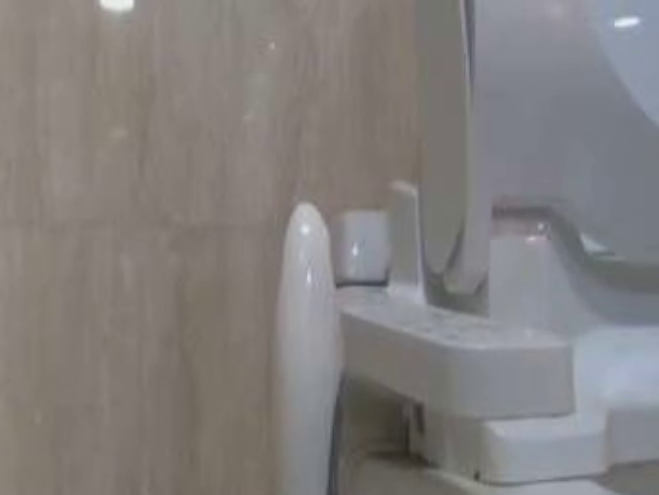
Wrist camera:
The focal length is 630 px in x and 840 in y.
### If I'm looking through this camera, how far away is the spot at (470, 364)?
1) 82.5 centimeters
2) 39.9 centimeters
3) 57.4 centimeters
4) 27.8 centimeters
4

### Give the depth of the spot at (279, 109) relative to the camera.
1) 133.3 centimeters
2) 49.2 centimeters
3) 81.0 centimeters
3

### Please tell me the depth of the spot at (91, 474) as seen from the camera.
1) 240.4 centimeters
2) 102.4 centimeters
3) 66.9 centimeters
4) 156.9 centimeters
3

### Along the viewing direction, how far away is the spot at (275, 10)?
1) 83.1 centimeters
2) 49.6 centimeters
3) 29.6 centimeters
4) 139.4 centimeters
1

